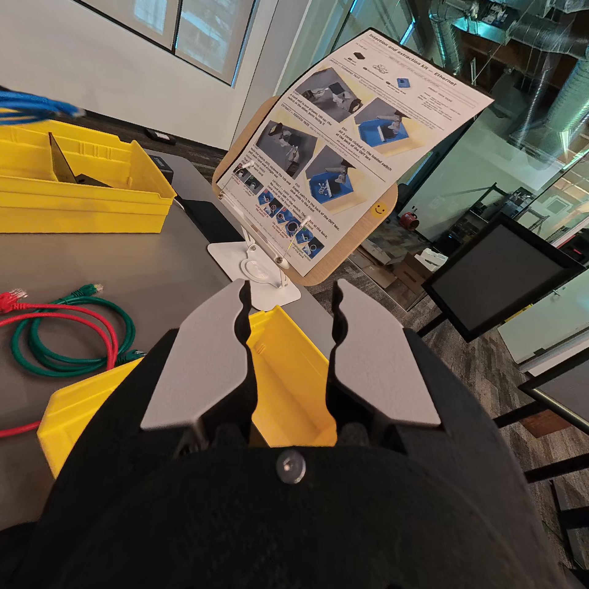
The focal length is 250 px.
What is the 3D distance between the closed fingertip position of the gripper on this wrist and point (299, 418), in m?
0.33

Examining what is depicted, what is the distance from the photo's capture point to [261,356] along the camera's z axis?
1.474 ft

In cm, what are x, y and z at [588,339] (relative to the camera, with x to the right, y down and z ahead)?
(330.9, 50.9, 278.1)

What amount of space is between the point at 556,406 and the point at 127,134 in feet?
11.24

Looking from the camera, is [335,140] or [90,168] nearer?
[335,140]

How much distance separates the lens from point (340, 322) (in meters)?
0.10

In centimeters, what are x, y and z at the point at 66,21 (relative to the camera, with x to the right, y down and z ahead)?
(-170.5, -204.5, 184.7)

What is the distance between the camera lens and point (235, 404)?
0.07 m

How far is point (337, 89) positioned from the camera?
1.457 feet

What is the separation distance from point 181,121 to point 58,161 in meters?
3.07

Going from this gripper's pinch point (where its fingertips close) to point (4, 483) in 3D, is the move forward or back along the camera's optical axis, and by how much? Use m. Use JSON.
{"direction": "forward", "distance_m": 0.074}

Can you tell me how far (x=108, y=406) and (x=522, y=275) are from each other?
887 millimetres

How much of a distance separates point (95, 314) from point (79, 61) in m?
2.98

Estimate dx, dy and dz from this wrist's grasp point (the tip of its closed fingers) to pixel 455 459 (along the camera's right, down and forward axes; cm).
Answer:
(3.7, 4.4, -9.0)

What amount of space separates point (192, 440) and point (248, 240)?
58.4cm

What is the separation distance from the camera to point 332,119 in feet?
1.42

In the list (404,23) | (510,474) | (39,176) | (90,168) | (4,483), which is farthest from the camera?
(404,23)

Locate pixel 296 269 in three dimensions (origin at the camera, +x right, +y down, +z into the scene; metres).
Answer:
(0.003, -0.044, 0.438)

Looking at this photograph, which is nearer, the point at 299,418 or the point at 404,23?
the point at 299,418

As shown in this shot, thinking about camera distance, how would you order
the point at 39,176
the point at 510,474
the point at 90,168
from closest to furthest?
the point at 510,474 → the point at 39,176 → the point at 90,168

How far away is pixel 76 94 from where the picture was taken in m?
2.14

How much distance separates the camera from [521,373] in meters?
3.20

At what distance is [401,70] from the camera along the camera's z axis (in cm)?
44.1

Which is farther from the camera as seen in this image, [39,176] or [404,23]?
[404,23]

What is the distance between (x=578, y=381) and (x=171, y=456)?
2.661 ft

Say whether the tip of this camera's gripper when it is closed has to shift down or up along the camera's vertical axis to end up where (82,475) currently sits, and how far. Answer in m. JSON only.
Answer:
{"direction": "down", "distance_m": 0.045}

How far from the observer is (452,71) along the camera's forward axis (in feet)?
14.78
